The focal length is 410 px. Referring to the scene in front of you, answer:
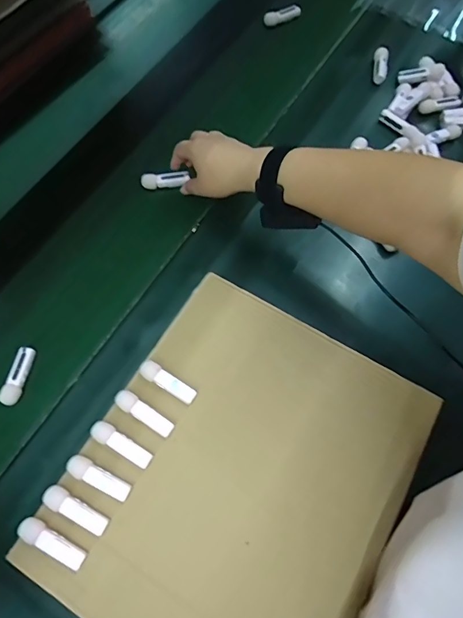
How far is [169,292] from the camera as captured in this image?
0.506m

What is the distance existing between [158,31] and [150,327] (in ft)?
2.047

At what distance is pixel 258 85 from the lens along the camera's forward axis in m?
0.801

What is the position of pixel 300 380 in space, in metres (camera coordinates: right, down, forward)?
(0.076, 0.079, 0.447)

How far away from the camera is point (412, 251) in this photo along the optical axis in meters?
0.359

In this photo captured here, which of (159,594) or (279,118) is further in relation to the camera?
(279,118)

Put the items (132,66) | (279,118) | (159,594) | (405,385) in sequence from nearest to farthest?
(159,594)
(405,385)
(279,118)
(132,66)

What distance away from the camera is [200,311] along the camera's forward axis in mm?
465

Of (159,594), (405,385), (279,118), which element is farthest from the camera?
(279,118)

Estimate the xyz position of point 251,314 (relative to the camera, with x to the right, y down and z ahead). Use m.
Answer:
(0.023, 0.006, 0.464)

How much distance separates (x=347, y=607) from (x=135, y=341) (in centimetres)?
33.6

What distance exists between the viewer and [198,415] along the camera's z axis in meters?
0.422

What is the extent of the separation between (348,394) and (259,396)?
0.096m

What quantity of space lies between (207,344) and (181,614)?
0.826 ft

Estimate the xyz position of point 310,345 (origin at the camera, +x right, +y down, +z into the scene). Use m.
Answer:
(0.089, 0.041, 0.455)

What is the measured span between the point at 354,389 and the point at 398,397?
1.83 inches

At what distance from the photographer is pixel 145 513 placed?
390 mm

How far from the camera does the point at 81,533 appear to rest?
0.377 metres

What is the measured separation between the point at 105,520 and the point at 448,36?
2.815 ft

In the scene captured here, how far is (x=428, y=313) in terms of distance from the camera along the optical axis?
0.446 meters

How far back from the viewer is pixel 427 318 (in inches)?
17.64

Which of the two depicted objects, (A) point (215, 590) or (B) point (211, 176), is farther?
(B) point (211, 176)

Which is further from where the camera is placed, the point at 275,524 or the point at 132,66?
the point at 132,66
